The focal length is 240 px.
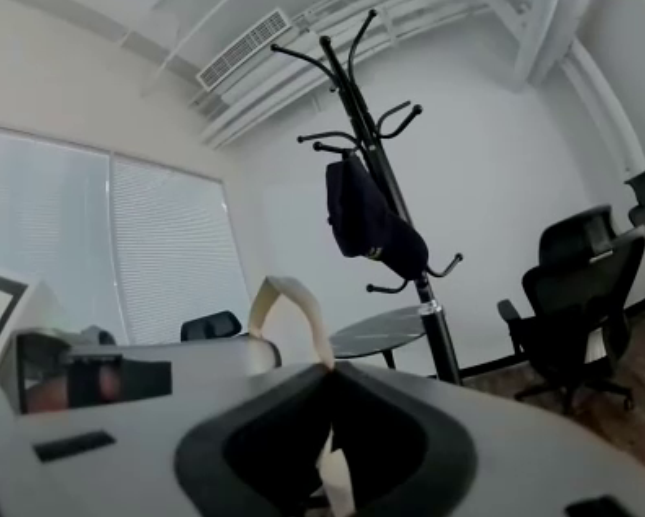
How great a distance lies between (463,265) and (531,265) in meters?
0.494

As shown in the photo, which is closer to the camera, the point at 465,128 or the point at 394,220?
the point at 394,220

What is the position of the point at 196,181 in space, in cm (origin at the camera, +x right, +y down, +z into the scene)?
(-117.2, -69.5, 206.8)

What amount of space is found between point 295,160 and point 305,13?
4.328ft

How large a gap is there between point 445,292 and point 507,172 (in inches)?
38.70

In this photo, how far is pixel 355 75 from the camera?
1.931 m

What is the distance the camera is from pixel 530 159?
53.35 inches

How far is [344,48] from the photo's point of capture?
1606 millimetres

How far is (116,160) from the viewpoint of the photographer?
143.7 centimetres

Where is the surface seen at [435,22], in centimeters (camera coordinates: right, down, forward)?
(89.9, -186.2, 134.8)

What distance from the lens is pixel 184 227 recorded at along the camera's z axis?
1864 mm

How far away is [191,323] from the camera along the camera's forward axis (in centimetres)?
132.3

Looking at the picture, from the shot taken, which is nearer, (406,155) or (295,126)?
(406,155)

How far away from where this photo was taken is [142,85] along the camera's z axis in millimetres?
1699

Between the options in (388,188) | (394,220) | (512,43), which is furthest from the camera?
(512,43)

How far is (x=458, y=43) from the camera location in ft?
4.927

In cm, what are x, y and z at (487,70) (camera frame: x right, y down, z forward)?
(133.2, -148.6, 142.5)

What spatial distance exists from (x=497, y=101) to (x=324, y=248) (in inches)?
72.48

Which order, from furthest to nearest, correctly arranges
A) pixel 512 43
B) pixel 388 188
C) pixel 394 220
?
pixel 512 43 > pixel 388 188 > pixel 394 220

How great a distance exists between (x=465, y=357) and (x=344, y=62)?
2.513 meters

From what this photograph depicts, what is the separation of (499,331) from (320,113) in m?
2.394

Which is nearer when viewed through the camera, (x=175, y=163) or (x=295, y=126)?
(x=175, y=163)

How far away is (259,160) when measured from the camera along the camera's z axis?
2.418m
